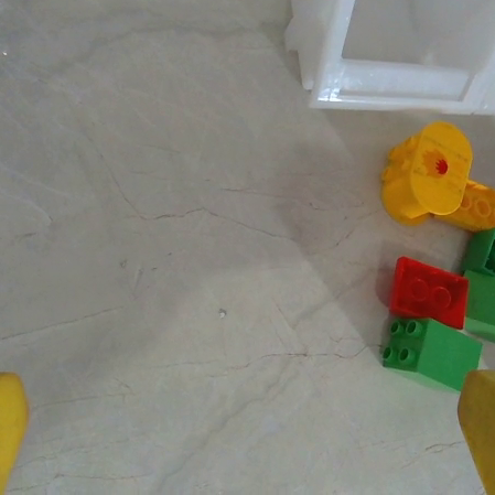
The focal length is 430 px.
**Question:** Across, is the red two-stud brick at x=424, y=291 bigger than 6 cm?
**Answer:** No.

**Question:** Please estimate how far the green lego at x=432, y=352 lies from the green brick at x=491, y=293.
**Answer:** Approx. 6.2 cm.

**Question:** i need the depth for the green lego at x=432, y=352
**Answer:** Approx. 23.7 cm.

